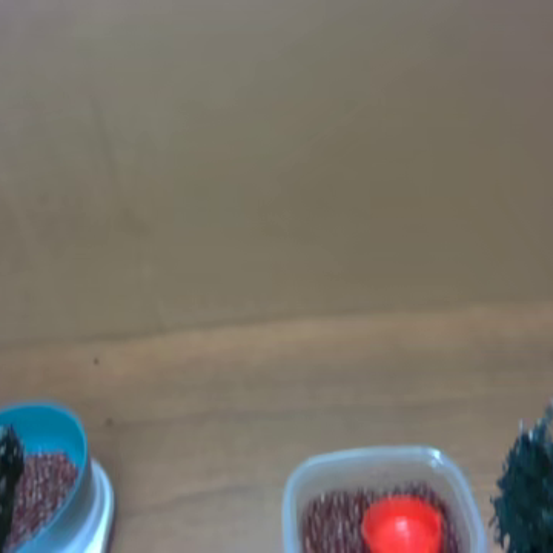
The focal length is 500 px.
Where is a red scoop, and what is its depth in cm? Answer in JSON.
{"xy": [403, 523], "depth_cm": 43.1}
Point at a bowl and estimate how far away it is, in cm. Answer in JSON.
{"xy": [372, 467], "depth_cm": 46.3}
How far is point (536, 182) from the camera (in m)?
0.603
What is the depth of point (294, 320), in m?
0.726
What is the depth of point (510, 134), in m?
0.569
